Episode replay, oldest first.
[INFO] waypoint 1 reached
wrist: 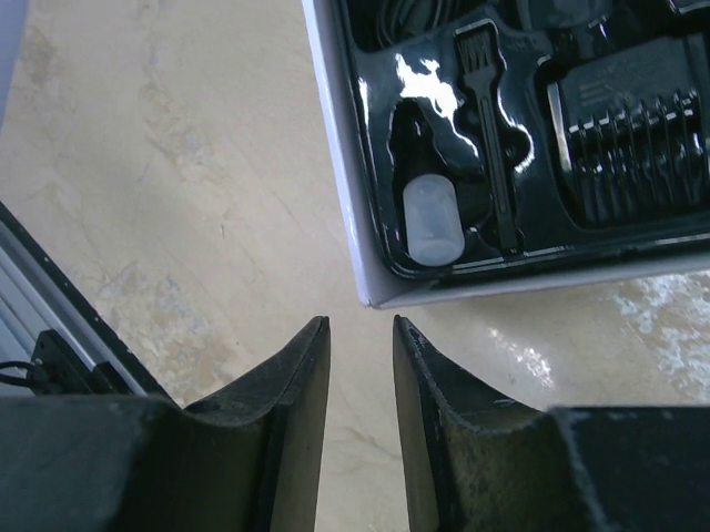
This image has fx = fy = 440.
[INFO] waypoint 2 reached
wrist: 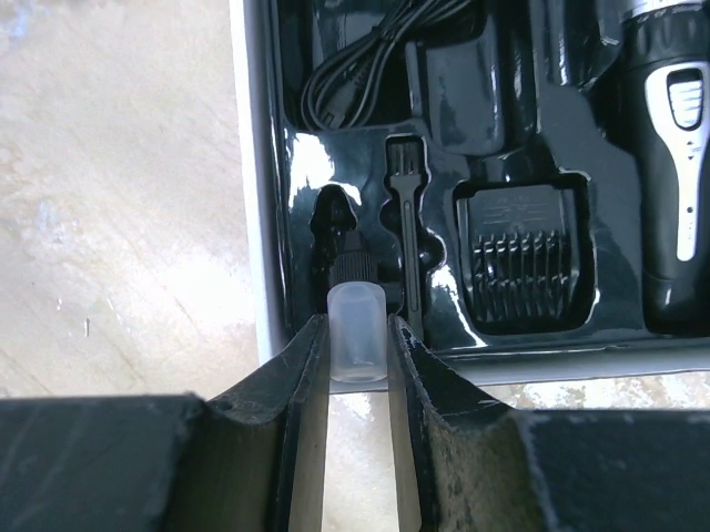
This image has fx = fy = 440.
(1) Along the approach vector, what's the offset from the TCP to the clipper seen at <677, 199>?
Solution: 0.047m.
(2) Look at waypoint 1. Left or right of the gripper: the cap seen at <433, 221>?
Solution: Right.
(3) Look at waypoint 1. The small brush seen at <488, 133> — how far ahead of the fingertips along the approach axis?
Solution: 0.060m.
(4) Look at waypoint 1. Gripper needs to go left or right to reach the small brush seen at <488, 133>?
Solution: Right.
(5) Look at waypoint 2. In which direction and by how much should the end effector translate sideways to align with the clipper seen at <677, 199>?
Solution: Right 0.123m.
